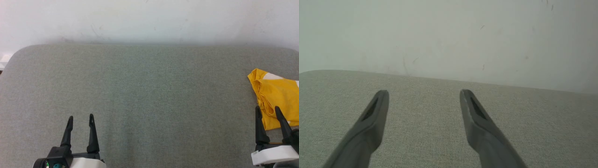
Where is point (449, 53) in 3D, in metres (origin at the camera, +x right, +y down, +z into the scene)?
(0.003, -0.099, 0.601)

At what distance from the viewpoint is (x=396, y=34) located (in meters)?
0.572

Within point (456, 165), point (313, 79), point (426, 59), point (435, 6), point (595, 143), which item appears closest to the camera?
point (456, 165)

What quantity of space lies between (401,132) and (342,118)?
11.1cm

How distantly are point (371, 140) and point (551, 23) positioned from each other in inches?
23.83

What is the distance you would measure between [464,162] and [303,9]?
66.0 centimetres

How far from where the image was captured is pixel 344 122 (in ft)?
0.980

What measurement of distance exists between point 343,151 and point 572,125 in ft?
1.289

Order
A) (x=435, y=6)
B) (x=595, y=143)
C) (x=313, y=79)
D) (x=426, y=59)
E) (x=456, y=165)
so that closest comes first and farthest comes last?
(x=456, y=165) < (x=595, y=143) < (x=313, y=79) < (x=435, y=6) < (x=426, y=59)

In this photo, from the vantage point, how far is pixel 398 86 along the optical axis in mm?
431

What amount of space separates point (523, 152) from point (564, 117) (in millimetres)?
150

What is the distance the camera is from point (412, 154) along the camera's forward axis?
0.258 meters

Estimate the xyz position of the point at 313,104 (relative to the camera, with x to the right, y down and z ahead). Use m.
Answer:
(-0.262, 0.042, 0.337)

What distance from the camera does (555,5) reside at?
20.45 inches

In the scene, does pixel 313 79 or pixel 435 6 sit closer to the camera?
pixel 313 79

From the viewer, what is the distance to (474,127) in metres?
0.083

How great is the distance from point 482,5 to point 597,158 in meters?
0.424

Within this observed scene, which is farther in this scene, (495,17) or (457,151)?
(495,17)

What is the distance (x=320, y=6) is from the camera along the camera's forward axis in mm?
528

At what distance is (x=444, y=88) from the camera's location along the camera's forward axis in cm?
43.7

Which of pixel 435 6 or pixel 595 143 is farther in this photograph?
pixel 435 6

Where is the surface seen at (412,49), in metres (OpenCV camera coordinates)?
(-0.118, -0.113, 0.598)

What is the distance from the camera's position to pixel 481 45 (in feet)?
1.915
